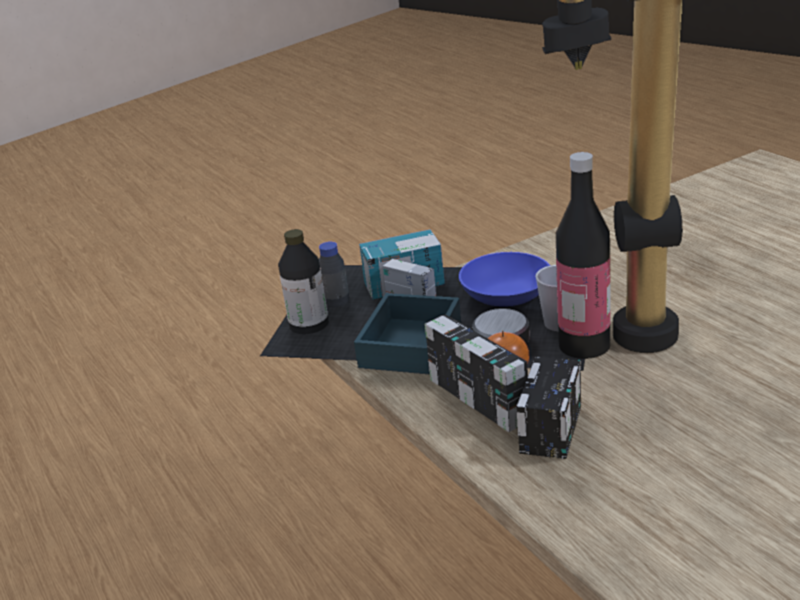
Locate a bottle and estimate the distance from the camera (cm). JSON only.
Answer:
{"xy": [333, 275], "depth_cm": 165.1}

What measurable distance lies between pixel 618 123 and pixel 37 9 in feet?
8.64

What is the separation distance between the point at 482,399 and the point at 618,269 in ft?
1.51

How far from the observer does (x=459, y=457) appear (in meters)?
1.30

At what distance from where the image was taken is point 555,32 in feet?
5.69

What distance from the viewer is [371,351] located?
58.41 inches

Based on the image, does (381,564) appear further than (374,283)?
Yes

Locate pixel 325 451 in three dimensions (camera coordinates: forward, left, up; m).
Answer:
(2.328, 0.173, -0.352)

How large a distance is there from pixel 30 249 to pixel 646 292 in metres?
2.66

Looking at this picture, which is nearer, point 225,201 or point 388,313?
point 388,313

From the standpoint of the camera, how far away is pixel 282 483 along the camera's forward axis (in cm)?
224.2

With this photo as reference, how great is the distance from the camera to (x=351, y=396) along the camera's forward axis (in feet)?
8.24

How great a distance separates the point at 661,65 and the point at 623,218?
22.3 centimetres

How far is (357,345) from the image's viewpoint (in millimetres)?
1486

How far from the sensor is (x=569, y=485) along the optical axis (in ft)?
4.03

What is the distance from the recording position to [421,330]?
62.12 inches

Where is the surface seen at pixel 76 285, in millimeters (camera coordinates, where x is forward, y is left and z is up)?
(3227, 1043, 47)

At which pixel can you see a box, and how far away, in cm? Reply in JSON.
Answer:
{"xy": [408, 278], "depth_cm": 161.3}

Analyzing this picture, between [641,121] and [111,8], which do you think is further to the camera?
[111,8]
